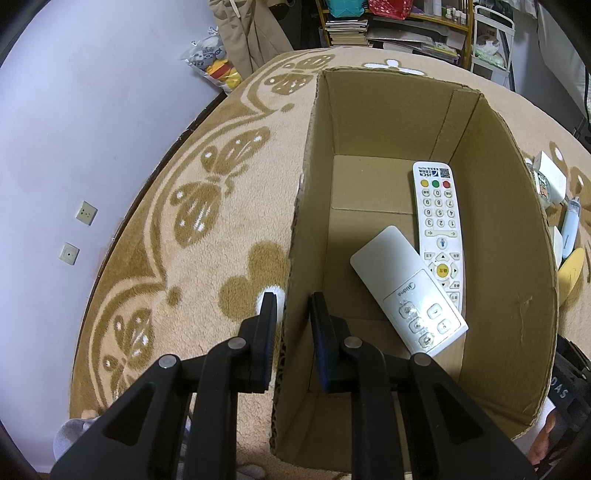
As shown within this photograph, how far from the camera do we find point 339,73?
14.0 centimetres

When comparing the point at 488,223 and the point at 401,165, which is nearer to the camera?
the point at 488,223

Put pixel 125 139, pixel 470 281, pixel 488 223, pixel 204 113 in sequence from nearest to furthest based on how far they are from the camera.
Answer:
pixel 488 223
pixel 470 281
pixel 125 139
pixel 204 113

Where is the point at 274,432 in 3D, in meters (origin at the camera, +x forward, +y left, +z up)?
(0.069, 0.007, -0.078)

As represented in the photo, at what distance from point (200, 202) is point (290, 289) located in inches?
9.31

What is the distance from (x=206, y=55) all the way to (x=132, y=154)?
582 mm

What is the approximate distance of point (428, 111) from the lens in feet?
0.49

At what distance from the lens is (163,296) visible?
0.784 feet

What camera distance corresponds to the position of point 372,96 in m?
0.15

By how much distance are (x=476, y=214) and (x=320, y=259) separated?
0.482 feet

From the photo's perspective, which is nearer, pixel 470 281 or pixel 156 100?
pixel 470 281

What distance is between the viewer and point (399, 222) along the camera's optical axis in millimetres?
195

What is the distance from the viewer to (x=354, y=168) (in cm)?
22.5

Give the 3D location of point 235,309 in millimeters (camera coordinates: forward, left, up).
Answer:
(207, 55, -66)

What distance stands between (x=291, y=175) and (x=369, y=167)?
8.8 cm

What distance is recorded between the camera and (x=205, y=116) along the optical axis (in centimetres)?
105.1

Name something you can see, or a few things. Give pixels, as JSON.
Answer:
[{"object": "cardboard box", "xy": [517, 295]}]

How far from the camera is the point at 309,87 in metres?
0.32
